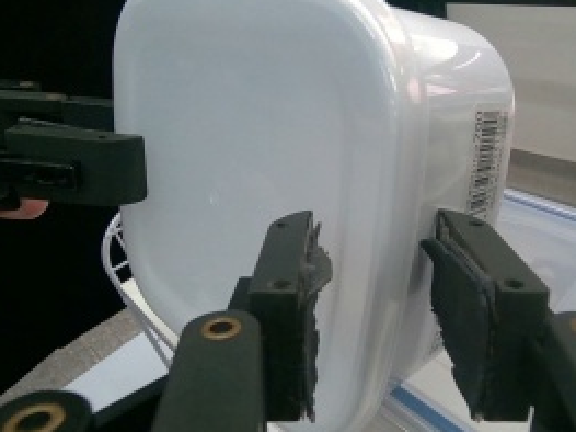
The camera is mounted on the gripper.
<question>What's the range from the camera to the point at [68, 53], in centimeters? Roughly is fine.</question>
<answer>113 centimeters</answer>
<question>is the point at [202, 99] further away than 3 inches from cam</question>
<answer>Yep</answer>
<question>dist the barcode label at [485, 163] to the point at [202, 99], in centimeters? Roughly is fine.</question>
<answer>9 centimeters</answer>
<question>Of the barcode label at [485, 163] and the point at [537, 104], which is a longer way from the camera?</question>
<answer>The point at [537, 104]</answer>
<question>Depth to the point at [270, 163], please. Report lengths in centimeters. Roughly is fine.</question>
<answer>14 centimeters</answer>
